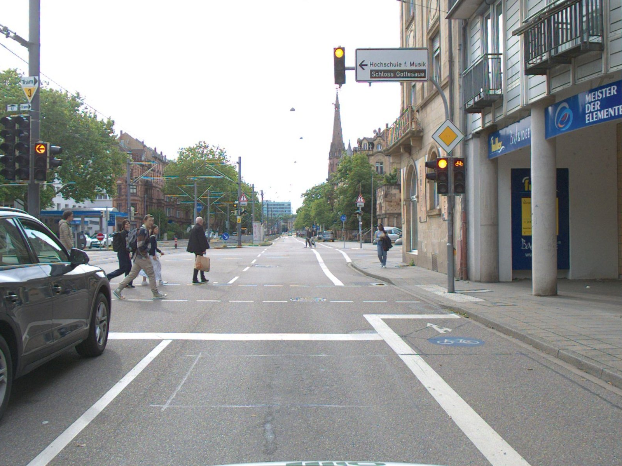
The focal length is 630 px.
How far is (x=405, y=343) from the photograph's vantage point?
8.20m

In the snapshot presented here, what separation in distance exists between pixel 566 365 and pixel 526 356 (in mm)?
539

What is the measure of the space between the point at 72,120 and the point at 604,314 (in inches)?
2933

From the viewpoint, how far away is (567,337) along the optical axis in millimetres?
8149

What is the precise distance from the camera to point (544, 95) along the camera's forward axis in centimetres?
1284

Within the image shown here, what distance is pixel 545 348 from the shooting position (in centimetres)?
793

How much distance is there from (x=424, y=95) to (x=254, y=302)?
12.6m

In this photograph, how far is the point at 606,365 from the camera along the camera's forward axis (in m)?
6.56

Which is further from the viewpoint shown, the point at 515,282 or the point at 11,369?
the point at 515,282

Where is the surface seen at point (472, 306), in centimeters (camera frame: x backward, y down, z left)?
(-1145, 127, -294)

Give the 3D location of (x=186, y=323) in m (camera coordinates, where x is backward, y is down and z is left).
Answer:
(-9.81, 1.35, 1.95)

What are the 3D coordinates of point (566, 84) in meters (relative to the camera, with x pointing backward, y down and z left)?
(-12.01, -2.71, -4.86)

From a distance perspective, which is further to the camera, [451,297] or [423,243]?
[423,243]

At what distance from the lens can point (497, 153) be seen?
1643 centimetres

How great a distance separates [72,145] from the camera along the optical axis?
74.6m

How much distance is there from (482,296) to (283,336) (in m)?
6.36

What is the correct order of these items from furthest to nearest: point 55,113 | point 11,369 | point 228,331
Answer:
point 55,113 > point 228,331 > point 11,369

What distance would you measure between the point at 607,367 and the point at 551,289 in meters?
7.15

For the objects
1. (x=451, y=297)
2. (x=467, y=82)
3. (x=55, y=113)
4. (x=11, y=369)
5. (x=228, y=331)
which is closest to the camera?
(x=11, y=369)

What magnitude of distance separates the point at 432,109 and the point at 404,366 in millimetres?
15349

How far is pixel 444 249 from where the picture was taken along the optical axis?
1973 cm

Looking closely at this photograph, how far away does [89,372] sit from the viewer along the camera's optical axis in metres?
6.45
